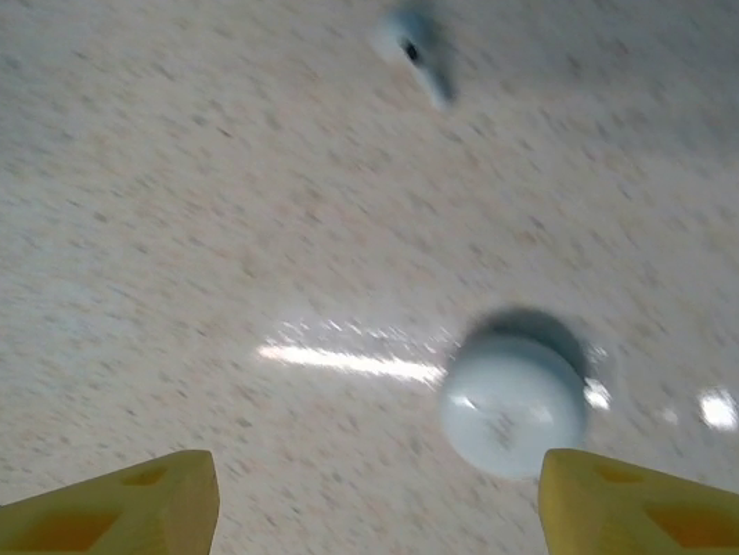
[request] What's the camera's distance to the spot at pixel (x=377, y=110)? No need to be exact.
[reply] 0.18 metres
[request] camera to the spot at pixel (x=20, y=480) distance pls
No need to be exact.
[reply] 0.32 metres
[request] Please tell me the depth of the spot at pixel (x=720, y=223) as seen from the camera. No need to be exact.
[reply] 0.15 metres
